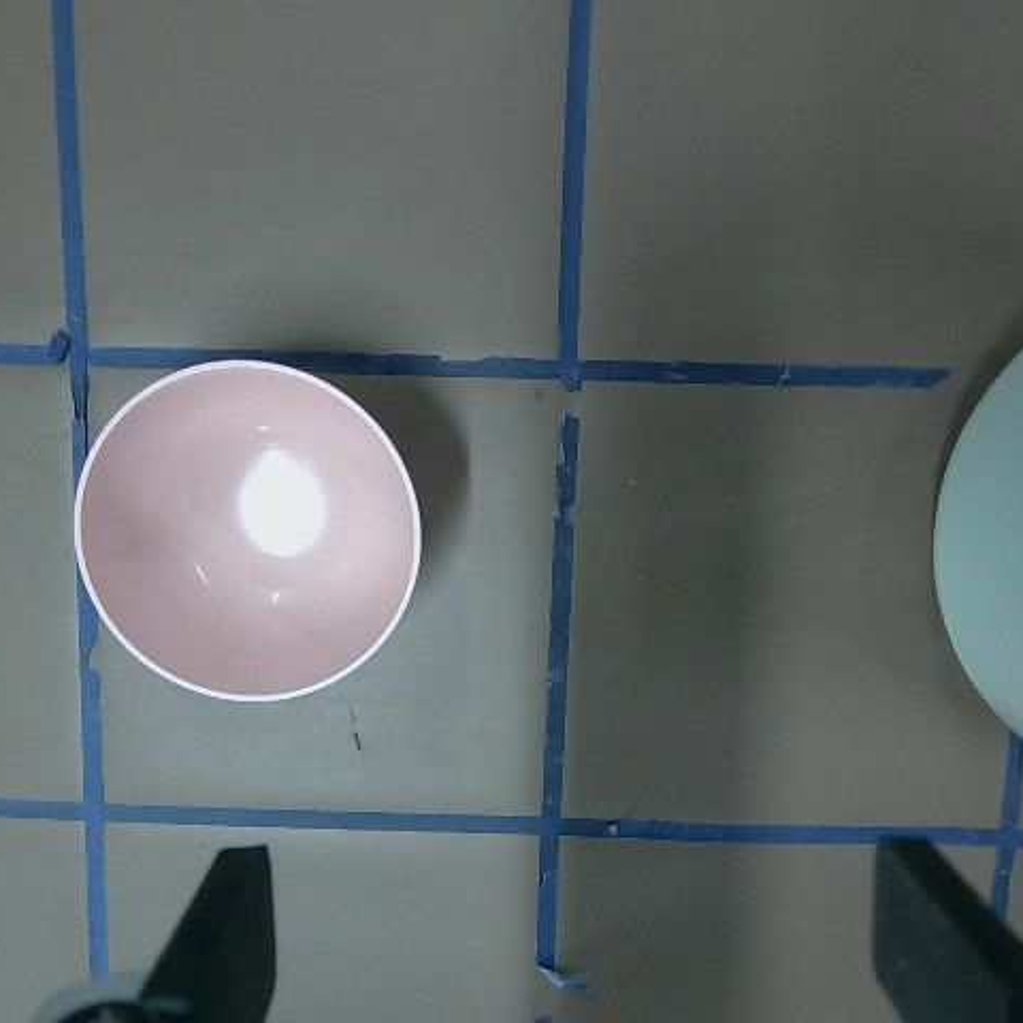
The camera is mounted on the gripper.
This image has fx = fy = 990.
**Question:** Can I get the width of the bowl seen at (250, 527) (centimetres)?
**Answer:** 14.9cm

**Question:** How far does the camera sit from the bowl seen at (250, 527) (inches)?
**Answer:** 19.1in

